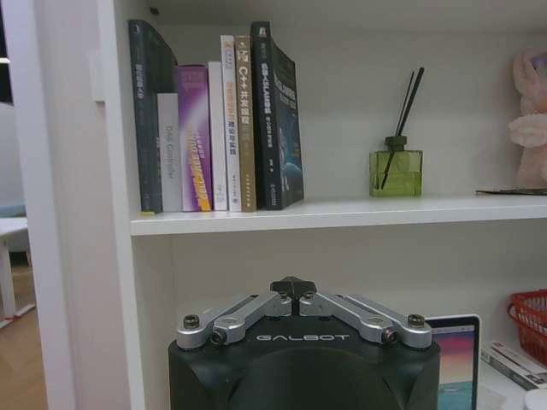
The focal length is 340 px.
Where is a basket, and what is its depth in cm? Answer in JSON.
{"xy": [526, 309], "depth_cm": 67.5}
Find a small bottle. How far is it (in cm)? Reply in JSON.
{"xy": [396, 168], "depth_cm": 64.6}
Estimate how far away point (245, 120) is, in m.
0.449
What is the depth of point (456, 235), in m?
0.720
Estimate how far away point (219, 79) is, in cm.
45.7
